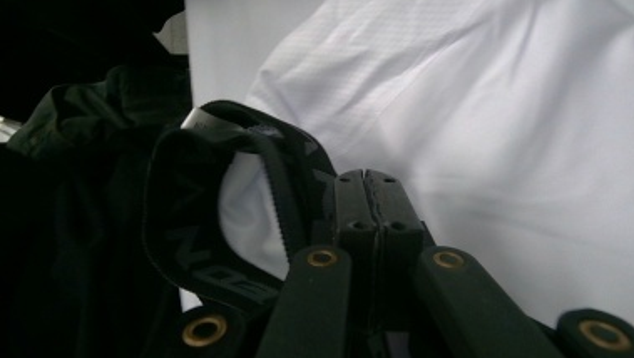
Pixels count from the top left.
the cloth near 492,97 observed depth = 133 millimetres
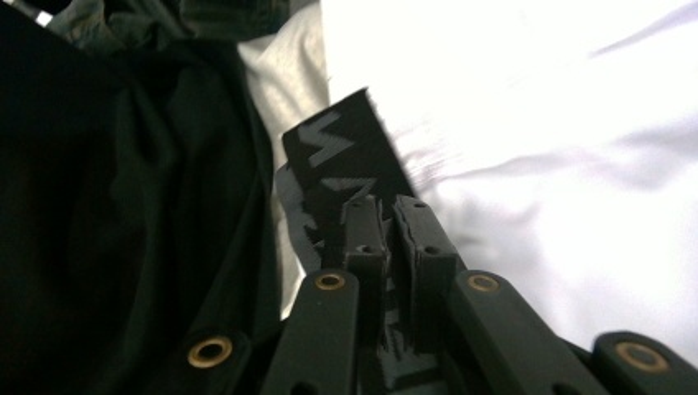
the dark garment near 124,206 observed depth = 260 millimetres
